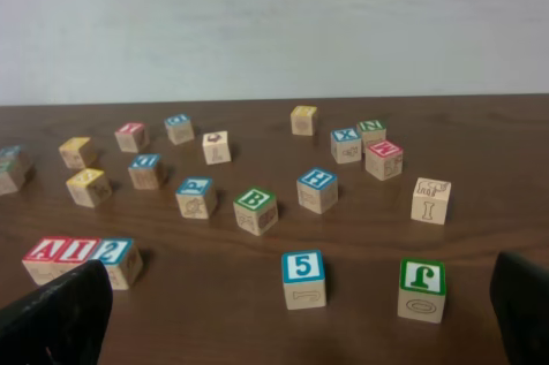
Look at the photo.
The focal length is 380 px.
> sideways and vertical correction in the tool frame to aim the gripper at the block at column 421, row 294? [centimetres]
8.5 cm right, 11.8 cm down.
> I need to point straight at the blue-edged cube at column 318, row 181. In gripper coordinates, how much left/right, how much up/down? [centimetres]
2.3 cm right, 10.5 cm down.
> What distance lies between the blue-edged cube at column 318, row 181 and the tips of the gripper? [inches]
10.9 in.
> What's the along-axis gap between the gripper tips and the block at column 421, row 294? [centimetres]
11.9 cm.
